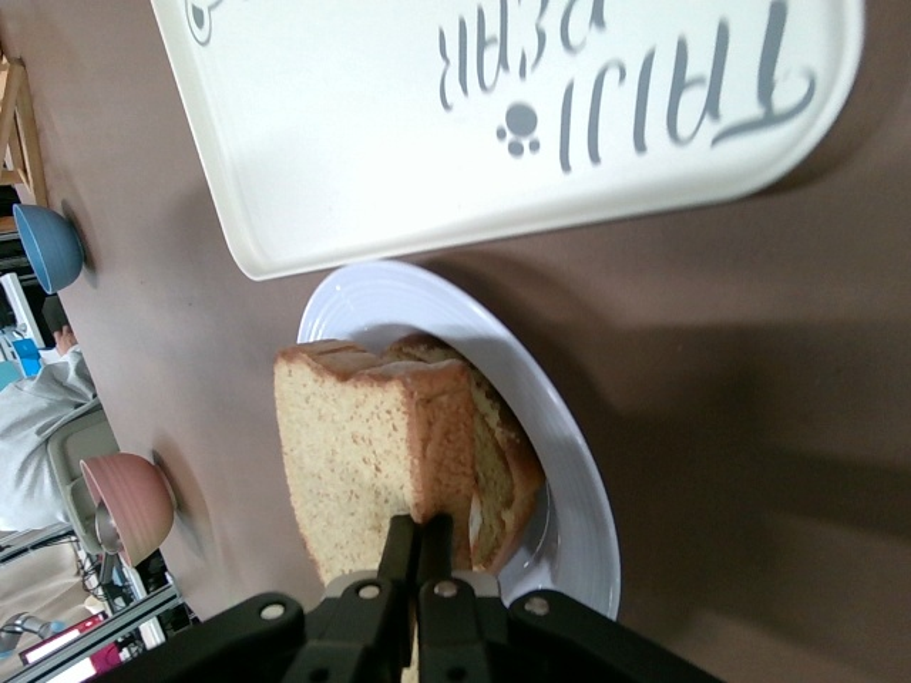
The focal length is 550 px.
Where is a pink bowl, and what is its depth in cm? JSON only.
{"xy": [134, 490], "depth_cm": 89.8}
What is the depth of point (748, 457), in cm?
18.4
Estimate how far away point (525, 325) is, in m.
0.24
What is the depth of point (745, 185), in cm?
15.3
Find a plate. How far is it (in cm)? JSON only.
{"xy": [375, 302], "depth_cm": 25.9}
